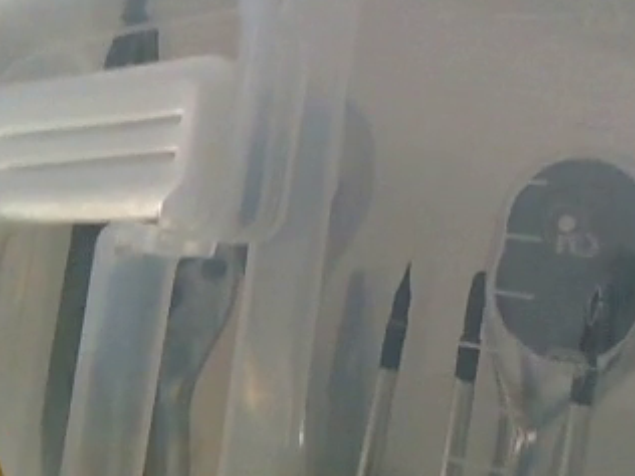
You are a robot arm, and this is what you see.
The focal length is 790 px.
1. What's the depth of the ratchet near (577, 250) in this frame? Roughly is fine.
It's roughly 18 cm from the lens.
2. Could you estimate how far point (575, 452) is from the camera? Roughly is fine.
18 cm from the camera.
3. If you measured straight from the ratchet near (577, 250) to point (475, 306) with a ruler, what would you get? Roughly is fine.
Estimated: 3 cm.
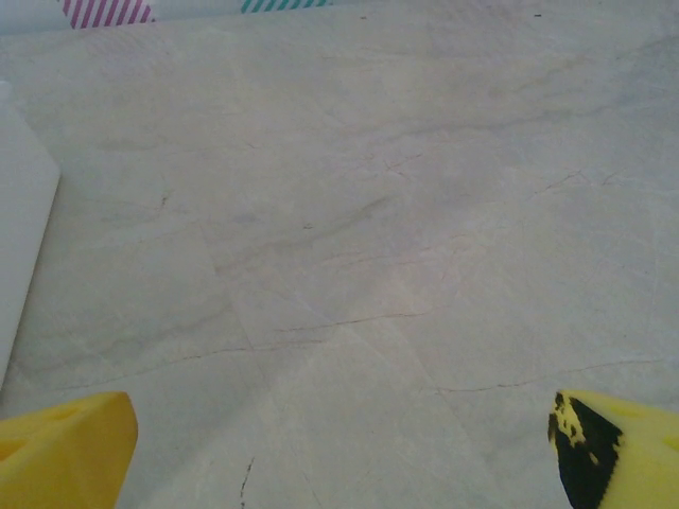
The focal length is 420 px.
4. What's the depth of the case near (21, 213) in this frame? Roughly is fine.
It's roughly 20 cm from the lens.
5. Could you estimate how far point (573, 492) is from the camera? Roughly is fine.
8 cm from the camera.
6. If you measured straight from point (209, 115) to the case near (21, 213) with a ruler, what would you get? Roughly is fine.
Estimated: 13 cm.
